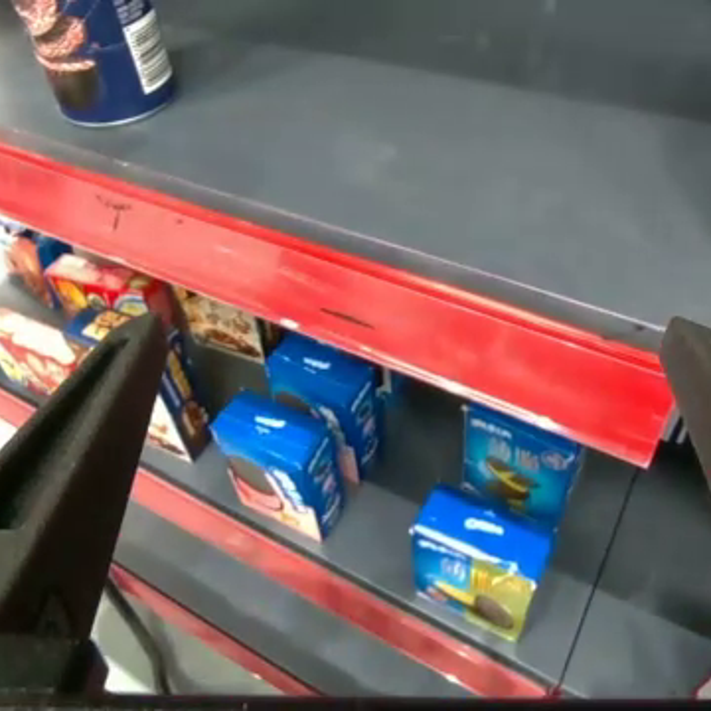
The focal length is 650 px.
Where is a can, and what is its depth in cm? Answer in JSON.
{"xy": [101, 52], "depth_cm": 32.0}
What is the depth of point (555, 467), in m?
0.54
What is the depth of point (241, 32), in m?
0.42
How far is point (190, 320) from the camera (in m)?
0.81
